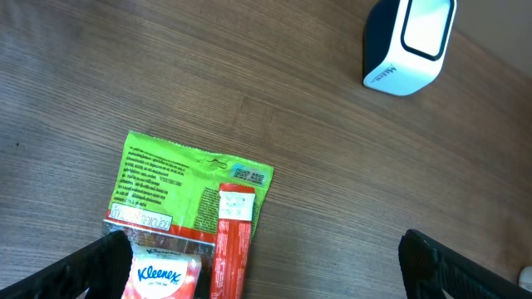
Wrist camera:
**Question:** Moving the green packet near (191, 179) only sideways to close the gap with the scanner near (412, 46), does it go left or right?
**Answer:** Right

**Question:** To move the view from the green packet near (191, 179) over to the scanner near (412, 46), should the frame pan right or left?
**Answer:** Right

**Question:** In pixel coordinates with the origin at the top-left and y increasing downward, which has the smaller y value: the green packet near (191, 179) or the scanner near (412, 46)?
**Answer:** The scanner

